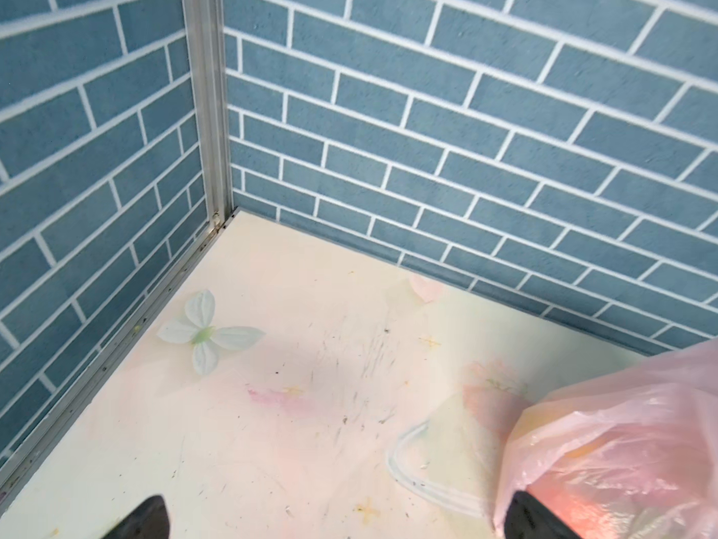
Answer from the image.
The range from the camera to the point at [57, 404] is 13 in.
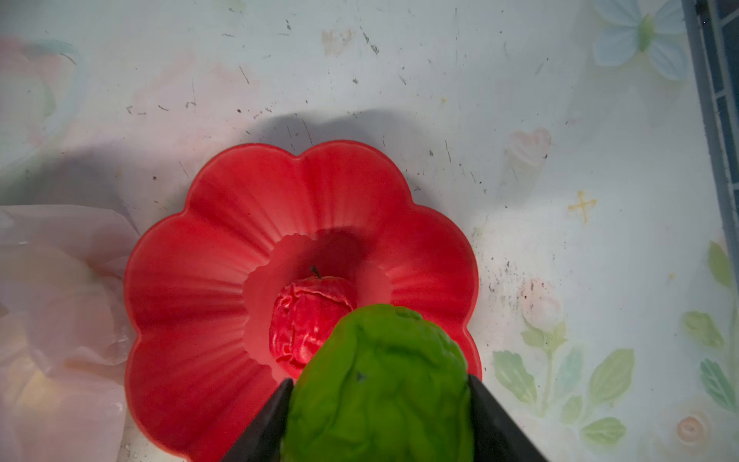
The range from the camera to the point at [114, 377] is 7 in.
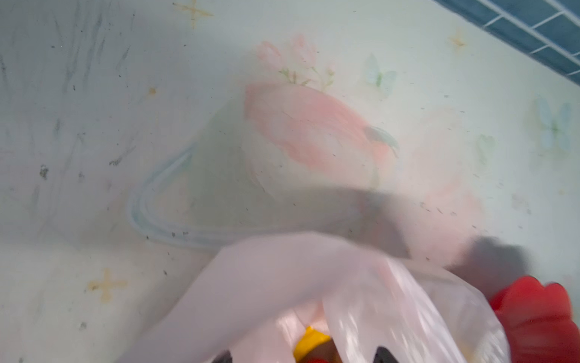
The range from the camera to the point at [378, 110] is 12 in.
